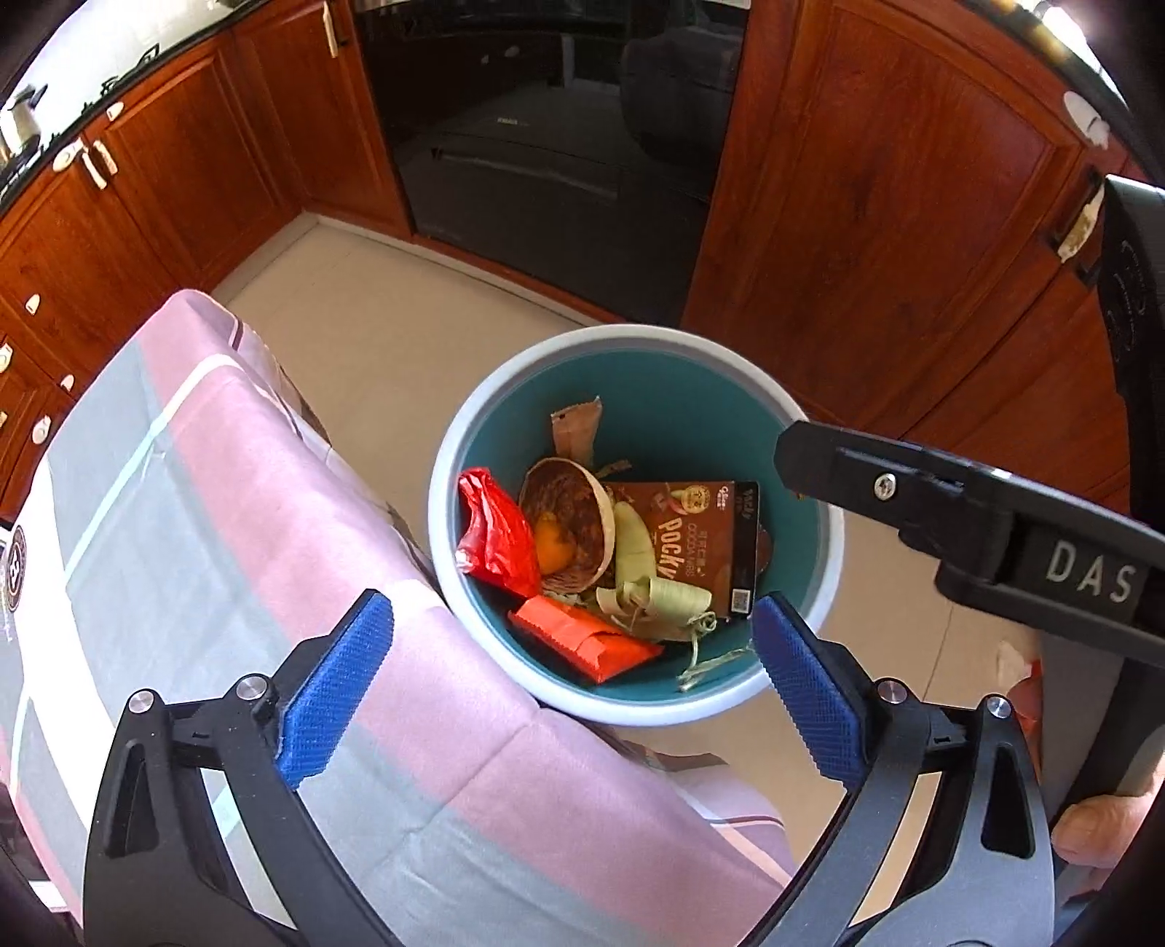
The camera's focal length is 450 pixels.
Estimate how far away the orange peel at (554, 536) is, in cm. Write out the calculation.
Actual size ≈ 4.8 cm
Endpoints: (551, 512), (560, 571)
Size in pixels = √((560 − 551)² + (571 − 512)²) = 60 px
Depth = focal length × actual size ÷ size in pixels = 450 × 4.8 ÷ 60 = 36.0 cm
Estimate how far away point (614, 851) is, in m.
0.116
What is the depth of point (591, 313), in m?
0.728
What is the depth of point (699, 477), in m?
0.348
